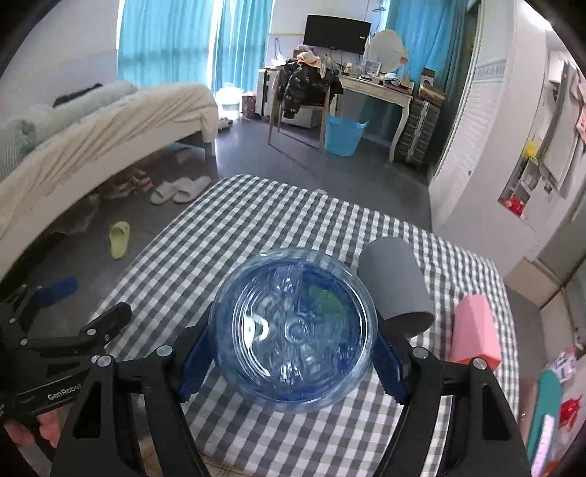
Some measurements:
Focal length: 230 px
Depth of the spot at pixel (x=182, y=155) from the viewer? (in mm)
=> 1478 mm.
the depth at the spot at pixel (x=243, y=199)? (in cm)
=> 35.5 cm.
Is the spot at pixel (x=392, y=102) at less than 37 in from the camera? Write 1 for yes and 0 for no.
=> 0
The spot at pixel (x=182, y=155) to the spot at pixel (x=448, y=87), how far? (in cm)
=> 254.1 cm.
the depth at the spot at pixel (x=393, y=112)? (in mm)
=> 1896 mm.
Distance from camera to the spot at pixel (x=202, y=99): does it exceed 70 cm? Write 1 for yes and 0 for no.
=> 1
